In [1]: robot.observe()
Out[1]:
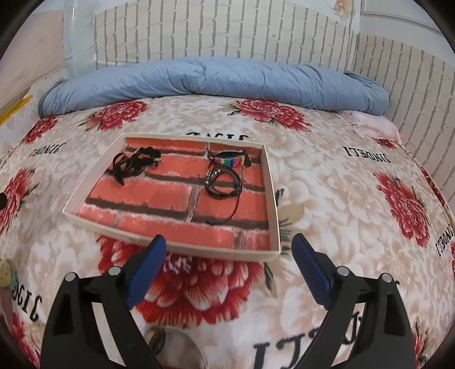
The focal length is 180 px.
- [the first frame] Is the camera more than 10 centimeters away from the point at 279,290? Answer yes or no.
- Yes
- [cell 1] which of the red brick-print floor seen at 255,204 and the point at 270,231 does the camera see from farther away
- Probably the red brick-print floor seen at 255,204.
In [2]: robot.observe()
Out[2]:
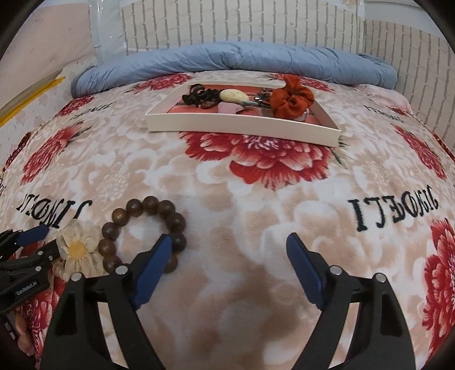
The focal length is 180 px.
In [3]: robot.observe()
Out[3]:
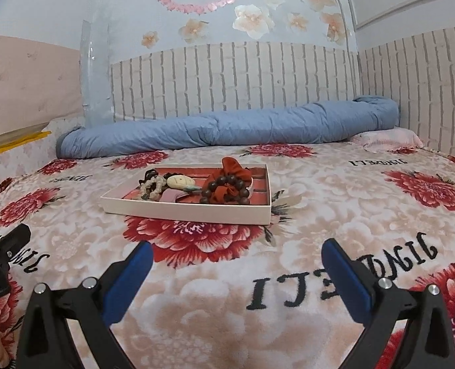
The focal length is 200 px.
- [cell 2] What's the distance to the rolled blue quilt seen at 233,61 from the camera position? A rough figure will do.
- Maybe 65 centimeters.
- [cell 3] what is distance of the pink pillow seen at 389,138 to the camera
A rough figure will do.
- Depth: 73 centimeters.
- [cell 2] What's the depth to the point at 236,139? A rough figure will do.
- Looks like 26 centimeters.
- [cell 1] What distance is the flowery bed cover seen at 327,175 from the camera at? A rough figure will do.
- About 34 centimeters from the camera.
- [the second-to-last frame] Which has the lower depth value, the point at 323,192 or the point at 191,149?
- The point at 323,192 is nearer.
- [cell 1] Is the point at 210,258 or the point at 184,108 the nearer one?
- That would be the point at 210,258.
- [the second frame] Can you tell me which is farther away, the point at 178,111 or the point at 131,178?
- The point at 178,111 is farther.
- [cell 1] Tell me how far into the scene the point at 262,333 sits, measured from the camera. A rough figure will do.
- About 15 centimeters.
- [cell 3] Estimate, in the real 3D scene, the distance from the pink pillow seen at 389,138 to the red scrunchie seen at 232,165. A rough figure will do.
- Around 85 centimeters, point to point.
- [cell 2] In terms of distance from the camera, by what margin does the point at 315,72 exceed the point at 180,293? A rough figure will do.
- Close to 53 centimeters.
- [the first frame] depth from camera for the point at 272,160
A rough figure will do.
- It's 37 centimeters away.
